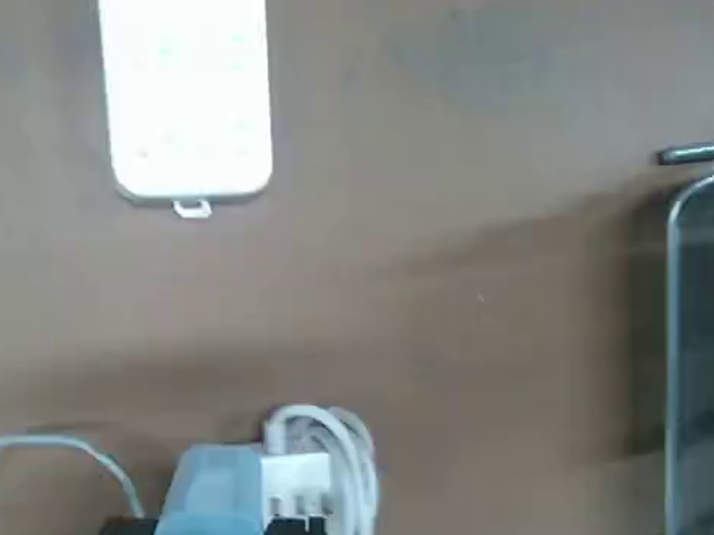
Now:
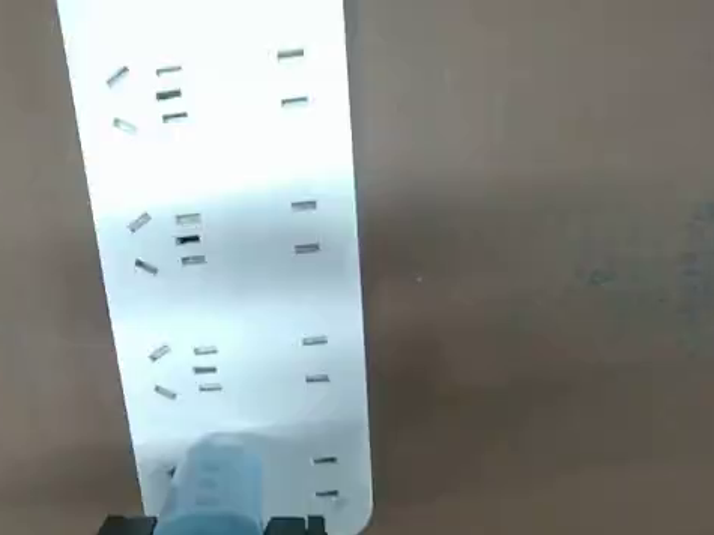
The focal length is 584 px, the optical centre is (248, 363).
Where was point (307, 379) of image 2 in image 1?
[231, 67]
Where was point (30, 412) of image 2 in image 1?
[20, 103]
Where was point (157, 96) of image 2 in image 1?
out of view
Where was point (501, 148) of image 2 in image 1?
out of view
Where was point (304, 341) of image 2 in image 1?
[229, 40]
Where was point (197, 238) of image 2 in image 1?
out of view
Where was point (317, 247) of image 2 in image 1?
out of view
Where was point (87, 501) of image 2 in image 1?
[59, 182]
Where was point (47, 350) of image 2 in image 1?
[39, 54]
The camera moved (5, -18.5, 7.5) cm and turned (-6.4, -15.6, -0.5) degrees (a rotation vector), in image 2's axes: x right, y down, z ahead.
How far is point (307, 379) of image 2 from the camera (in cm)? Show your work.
Match in image 1: (231, 67)
Lens distortion: small
Corrected for the turn = (231, 67) rotated by (6.4, 15.6, 0.5) degrees = (401, -31)
Shift in y = -31 - 379 = -410 px
Pixels from centre = -31 - 363 = -394 px
Depth = (focal length × move down - pixels from centre × move ahead) / shift = (584 × (-18.5) - (-394) × 7.5) / (-410) = (-10804 - (-2955)) / (-410) = -7849 / (-410) = 19.1 cm
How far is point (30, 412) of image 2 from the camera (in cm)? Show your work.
Match in image 1: (20, 103)
Lens distortion: small
Corrected for the turn = (20, 103) rotated by (6.4, 15.6, 0.5) degrees = (184, 40)
Shift in y = 40 - 412 = -372 px
Pixels from centre = 40 - 363 = -323 px
Depth = (focal length × move down - pixels from centre × move ahead) / shift = (584 × (-18.5) - (-323) × 7.5) / (-372) = (-10804 - (-2422.5)) / (-372) = -8381.5 / (-372) = 22.5 cm
